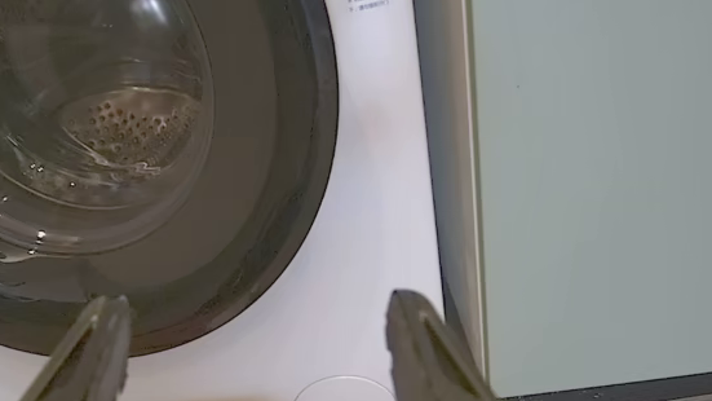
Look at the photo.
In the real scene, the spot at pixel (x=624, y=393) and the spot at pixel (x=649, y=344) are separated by 7.1 cm, point to point.
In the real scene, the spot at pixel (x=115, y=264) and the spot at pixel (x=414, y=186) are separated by 26.9 cm, point to point.
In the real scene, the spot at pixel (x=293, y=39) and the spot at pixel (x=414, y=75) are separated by 10.4 cm, point to point.
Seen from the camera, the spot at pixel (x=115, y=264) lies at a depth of 53.9 cm.
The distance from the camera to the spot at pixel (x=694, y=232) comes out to 59.9 cm.
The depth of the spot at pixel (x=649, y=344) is 65.9 cm.
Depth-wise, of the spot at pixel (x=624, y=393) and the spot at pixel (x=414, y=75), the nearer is the spot at pixel (x=414, y=75).
